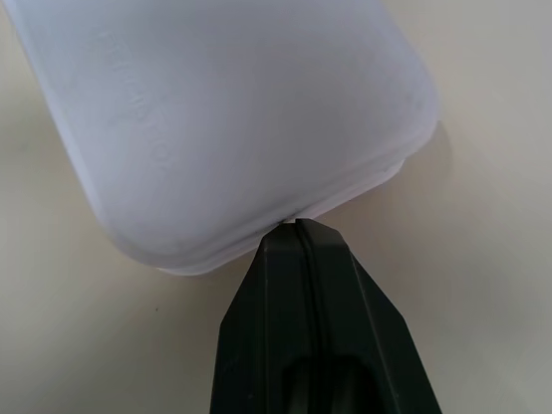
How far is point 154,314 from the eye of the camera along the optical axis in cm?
8.8

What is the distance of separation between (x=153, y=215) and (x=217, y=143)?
0.066 feet

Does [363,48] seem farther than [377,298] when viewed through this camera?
Yes

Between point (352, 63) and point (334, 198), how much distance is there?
3.3 centimetres

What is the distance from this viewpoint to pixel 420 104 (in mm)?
95

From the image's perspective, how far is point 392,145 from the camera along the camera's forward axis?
0.090 metres

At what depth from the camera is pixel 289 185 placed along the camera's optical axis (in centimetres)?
8.3

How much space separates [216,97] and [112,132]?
2.4 centimetres

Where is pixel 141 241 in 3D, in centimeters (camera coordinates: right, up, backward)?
(-2.7, -0.7, -7.9)

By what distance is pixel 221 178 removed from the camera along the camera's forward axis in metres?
0.082

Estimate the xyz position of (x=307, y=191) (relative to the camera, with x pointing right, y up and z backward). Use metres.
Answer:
(0.007, 0.003, -0.083)

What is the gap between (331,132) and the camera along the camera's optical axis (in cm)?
8.8

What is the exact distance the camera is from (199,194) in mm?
80

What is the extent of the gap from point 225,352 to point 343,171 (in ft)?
0.147

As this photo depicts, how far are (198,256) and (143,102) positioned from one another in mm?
36

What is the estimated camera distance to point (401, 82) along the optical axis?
0.095 meters

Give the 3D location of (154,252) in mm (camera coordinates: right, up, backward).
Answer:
(-24, -9, -79)

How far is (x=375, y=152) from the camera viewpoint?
0.088 meters
